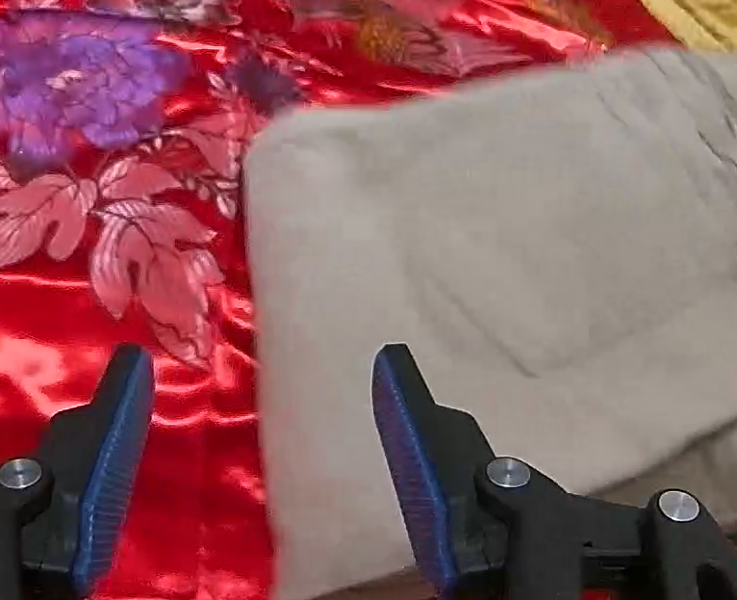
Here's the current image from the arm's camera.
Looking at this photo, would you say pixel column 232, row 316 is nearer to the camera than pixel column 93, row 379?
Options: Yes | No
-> No
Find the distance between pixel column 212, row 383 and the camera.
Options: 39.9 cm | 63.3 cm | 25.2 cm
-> 25.2 cm
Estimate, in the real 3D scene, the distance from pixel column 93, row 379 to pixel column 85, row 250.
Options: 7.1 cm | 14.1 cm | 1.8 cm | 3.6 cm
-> 7.1 cm
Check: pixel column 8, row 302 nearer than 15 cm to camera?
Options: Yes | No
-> No
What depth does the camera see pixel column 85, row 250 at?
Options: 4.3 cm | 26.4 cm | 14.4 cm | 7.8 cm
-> 26.4 cm
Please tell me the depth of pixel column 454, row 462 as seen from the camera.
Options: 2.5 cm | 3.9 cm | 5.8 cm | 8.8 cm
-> 8.8 cm
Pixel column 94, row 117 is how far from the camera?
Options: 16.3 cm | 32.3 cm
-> 32.3 cm
